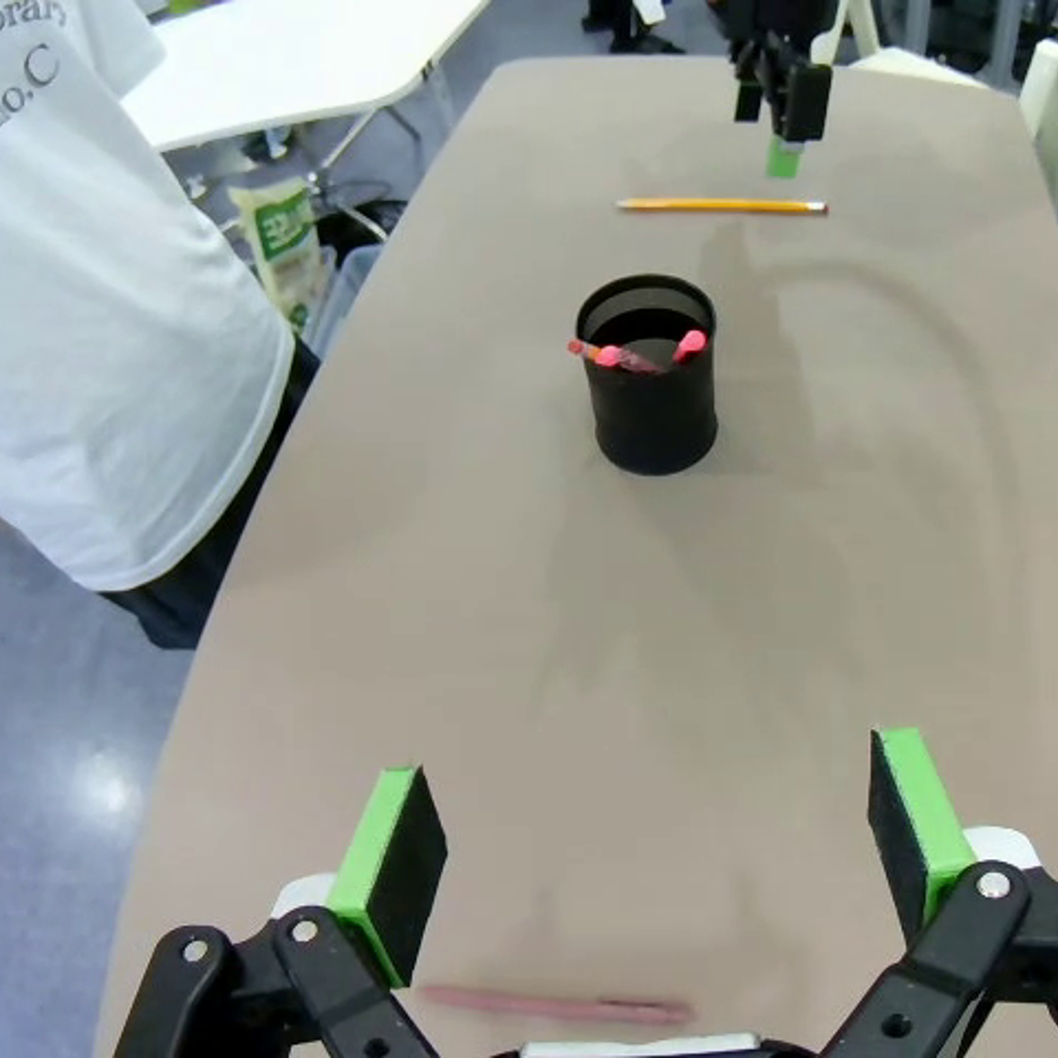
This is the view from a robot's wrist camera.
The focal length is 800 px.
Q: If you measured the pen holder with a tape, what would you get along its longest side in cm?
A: It's 12.4 centimeters long.
